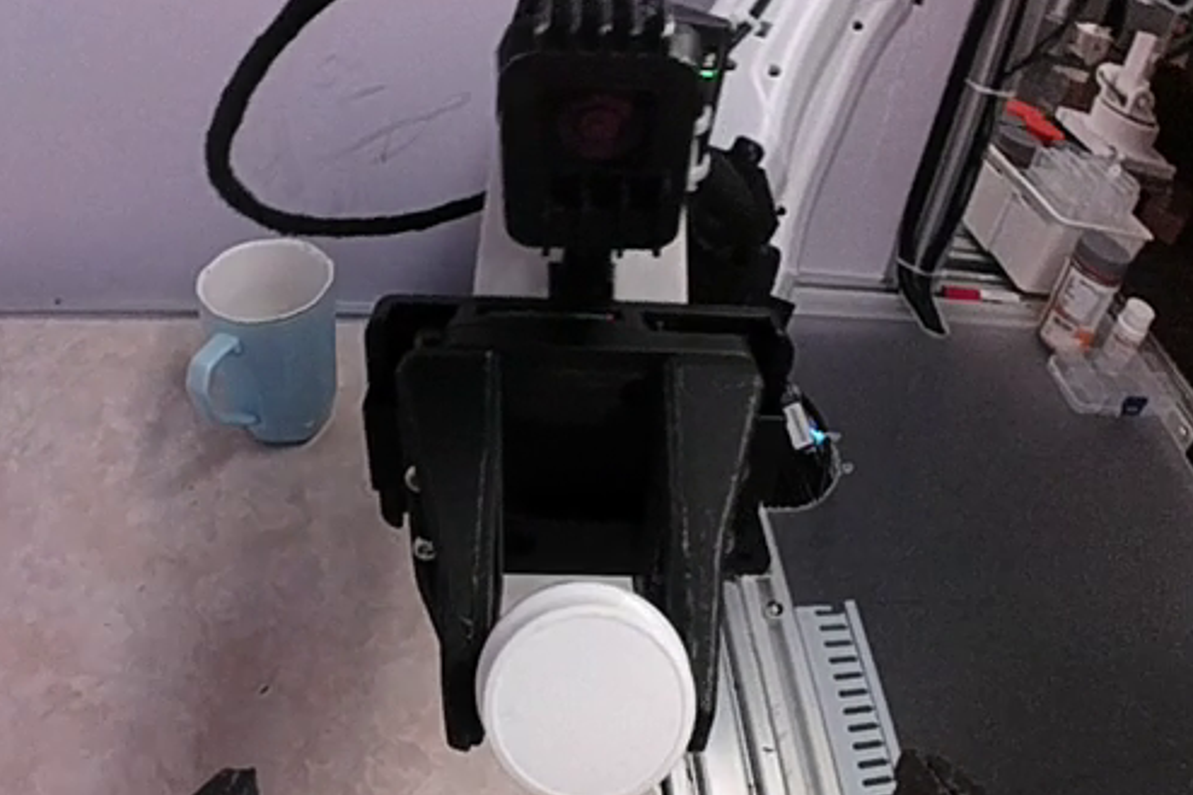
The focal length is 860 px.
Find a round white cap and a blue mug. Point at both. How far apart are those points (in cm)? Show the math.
Round white cap: at (585, 692), depth ≈ 10.6 cm
Blue mug: at (264, 368), depth ≈ 46.4 cm
Gap across the image ≈ 18.3 cm
Depth gap = 46.4 − 10.6 = 35.8 cm
Straight-line distance = √(gap across the image² + depth gap²) = √(18.3² + 35.8²) = 40.2 cm
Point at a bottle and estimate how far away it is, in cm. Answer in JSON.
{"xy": [1090, 281], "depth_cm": 63.9}
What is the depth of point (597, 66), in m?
0.14
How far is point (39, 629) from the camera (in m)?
0.40
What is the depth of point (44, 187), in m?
0.60
